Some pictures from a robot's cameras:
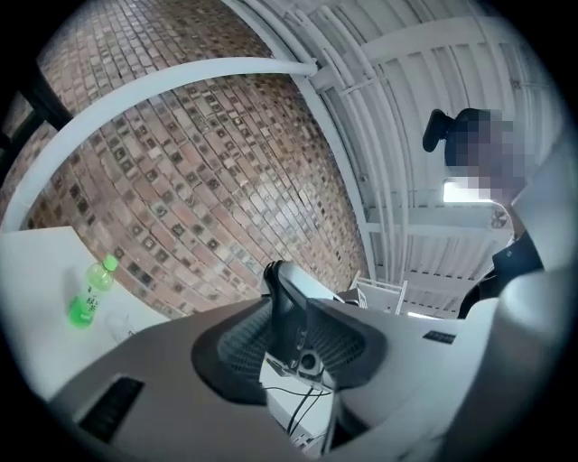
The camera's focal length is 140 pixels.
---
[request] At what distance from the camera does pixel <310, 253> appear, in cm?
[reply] 105.6
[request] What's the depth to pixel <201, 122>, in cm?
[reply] 50.4
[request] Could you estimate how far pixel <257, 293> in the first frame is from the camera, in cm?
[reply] 76.4
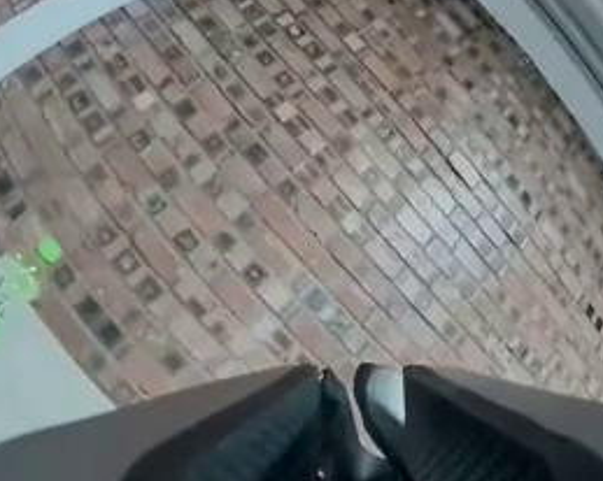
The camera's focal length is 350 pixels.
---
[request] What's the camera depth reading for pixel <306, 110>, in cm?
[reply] 87.2
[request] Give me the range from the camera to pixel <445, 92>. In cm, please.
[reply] 97.6
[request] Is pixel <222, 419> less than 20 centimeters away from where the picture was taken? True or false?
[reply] true
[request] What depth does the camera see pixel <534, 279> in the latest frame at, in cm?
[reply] 97.8
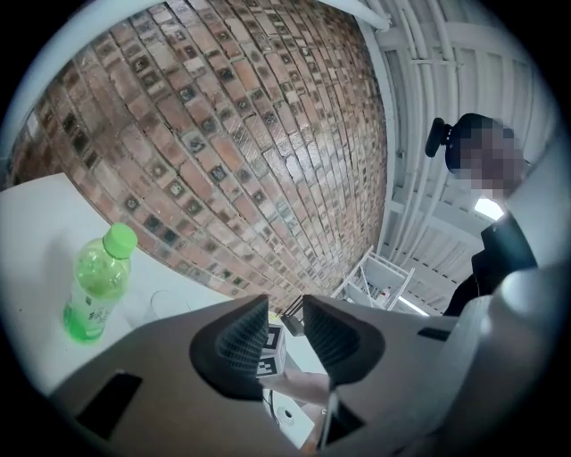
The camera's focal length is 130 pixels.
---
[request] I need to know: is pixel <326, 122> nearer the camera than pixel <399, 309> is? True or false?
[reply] true
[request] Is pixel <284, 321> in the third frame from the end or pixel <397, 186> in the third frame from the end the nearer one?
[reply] pixel <284, 321> in the third frame from the end
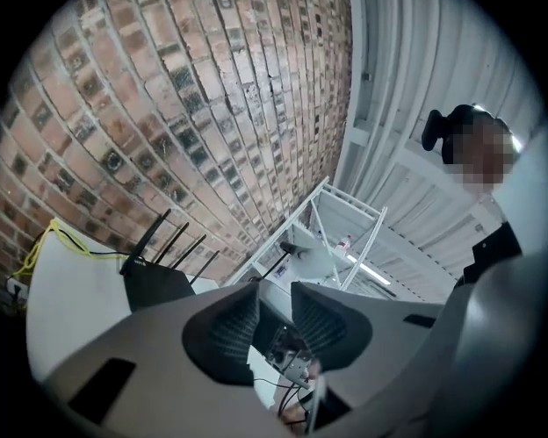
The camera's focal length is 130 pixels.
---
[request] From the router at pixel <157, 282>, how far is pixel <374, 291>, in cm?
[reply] 581.7
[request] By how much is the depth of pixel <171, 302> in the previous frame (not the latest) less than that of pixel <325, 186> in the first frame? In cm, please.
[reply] 85.9
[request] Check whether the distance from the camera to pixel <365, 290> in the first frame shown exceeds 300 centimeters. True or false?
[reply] false
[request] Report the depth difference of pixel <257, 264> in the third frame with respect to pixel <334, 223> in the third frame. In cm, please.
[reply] -26.3
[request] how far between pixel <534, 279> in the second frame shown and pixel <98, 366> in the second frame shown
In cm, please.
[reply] 119.8
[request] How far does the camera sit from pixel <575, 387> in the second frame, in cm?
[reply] 97.8
